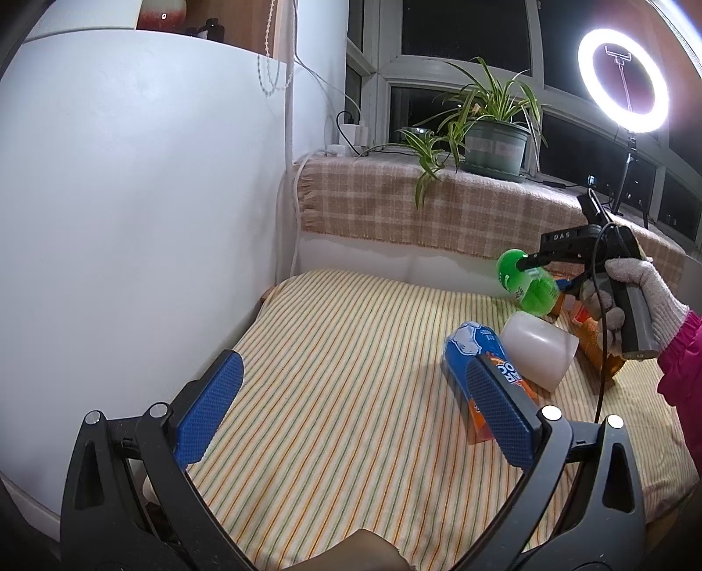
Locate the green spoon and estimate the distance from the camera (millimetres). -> I can't find the green spoon in this picture.
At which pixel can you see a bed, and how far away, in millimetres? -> 351,374, 288 mm
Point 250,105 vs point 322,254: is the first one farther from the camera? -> No.
